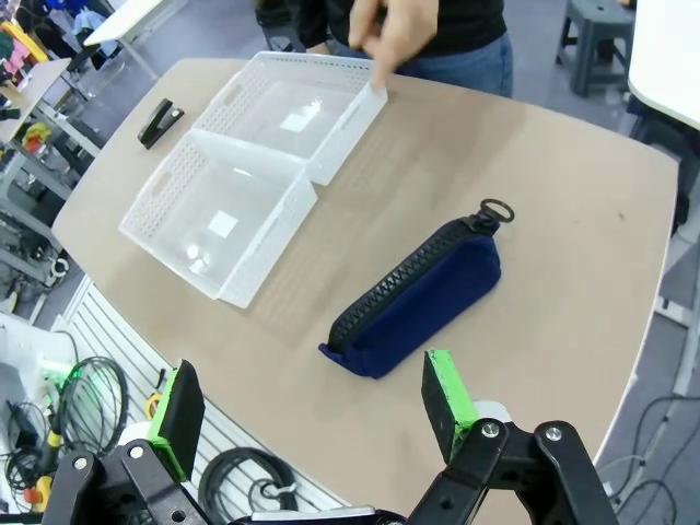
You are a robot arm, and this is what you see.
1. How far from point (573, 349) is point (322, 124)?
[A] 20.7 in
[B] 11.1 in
[A]
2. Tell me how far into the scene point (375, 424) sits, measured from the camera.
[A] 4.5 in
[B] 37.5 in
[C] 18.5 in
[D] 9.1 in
[C]
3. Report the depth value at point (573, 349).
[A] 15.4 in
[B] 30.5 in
[A]
